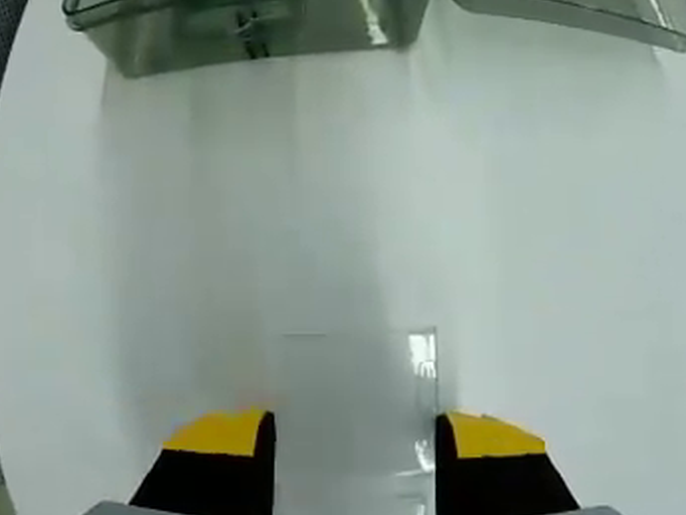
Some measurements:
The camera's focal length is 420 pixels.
Does the point at <191, 124> appear deeper in the image than the open plastic box at <255, 8>? Write 1 for yes and 0 for no. 1
please estimate depth for the point at <152, 370>
I need it in millimetres. 127 mm.
i need the depth for the point at <183, 307>
I need it in millimetres. 129 mm, roughly.
What's the camera depth reading for the point at <309, 339> (millimetres)? I'd estimate 127 mm.
what depth is the point at <537, 183> at
I need it in millimetres. Maybe 132 mm.
